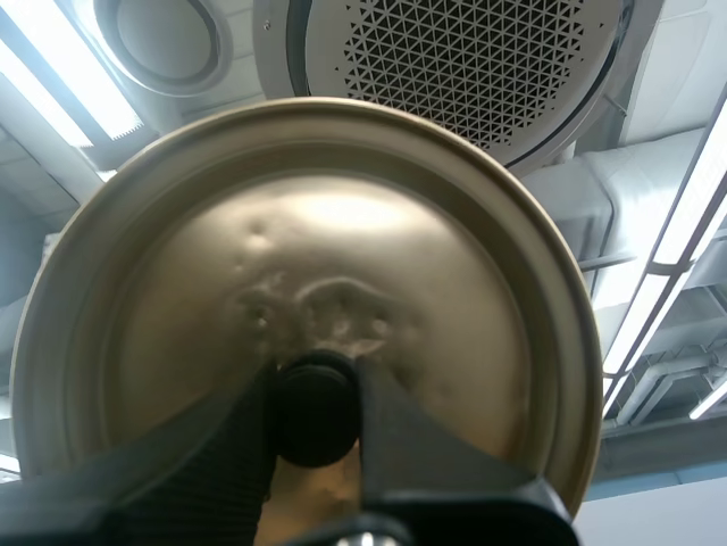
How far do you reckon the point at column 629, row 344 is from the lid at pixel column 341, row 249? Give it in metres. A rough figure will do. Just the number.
2.5
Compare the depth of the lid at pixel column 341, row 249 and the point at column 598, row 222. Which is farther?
point at column 598, row 222
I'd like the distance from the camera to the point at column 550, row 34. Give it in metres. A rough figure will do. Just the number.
0.9
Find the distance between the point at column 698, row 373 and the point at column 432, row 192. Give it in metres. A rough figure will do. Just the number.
4.0
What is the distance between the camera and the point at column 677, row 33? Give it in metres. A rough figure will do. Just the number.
1.2
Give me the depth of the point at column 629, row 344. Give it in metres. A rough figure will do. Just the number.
2.2
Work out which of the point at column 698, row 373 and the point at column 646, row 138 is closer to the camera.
point at column 646, row 138
